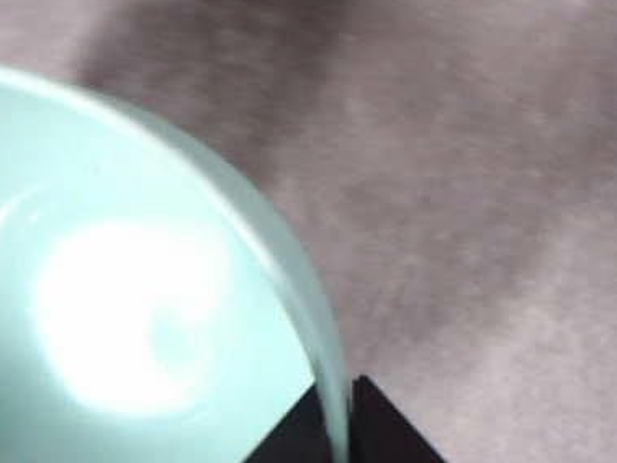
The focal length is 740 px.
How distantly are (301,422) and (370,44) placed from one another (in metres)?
0.10

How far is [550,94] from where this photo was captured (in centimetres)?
16.2

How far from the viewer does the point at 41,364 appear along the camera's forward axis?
164 mm

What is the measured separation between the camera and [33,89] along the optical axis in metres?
0.11

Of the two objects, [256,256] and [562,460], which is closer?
[256,256]

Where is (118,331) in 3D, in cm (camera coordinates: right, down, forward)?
(-4.1, 2.2, 16.2)

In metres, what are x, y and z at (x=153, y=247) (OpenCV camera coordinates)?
(-0.032, 0.003, 0.155)

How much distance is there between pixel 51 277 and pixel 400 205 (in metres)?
0.08

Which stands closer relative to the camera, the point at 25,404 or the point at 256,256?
the point at 256,256

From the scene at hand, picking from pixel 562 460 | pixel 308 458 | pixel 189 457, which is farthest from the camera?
pixel 562 460

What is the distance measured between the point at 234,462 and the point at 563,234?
89 mm

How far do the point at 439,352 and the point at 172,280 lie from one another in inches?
2.68

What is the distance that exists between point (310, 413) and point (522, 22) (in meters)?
0.10

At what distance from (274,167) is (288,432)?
90mm

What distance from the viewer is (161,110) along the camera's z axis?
184 mm

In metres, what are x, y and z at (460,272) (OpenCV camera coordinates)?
(0.036, 0.010, 0.175)

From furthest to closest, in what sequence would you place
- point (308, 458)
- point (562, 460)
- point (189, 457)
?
point (562, 460)
point (189, 457)
point (308, 458)

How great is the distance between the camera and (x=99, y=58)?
7.29 inches

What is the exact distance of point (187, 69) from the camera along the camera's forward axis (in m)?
0.18

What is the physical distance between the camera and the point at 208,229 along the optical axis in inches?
5.98

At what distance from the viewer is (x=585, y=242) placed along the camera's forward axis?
0.17 metres

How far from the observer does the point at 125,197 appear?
152 millimetres
